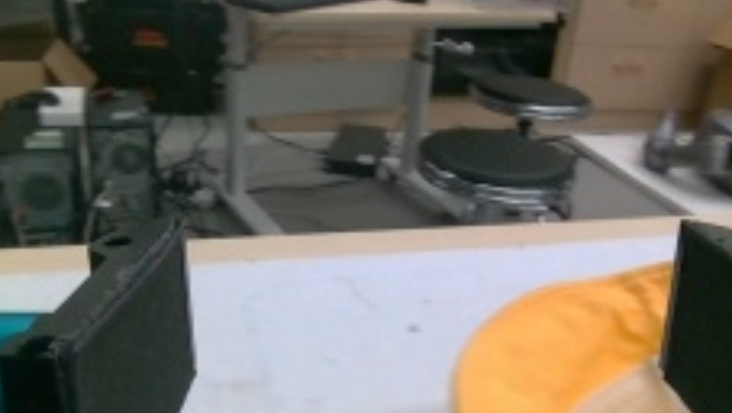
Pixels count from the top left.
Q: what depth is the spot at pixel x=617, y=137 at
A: roughly 308.3cm
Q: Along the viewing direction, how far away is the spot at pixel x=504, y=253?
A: roughly 50.6cm
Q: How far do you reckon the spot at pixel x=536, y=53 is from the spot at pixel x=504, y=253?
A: roughly 272.3cm
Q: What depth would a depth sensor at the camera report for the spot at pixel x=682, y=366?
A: roughly 10.1cm
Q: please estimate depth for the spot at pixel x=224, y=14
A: roughly 272.8cm
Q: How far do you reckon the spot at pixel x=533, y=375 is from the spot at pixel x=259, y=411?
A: roughly 14.1cm
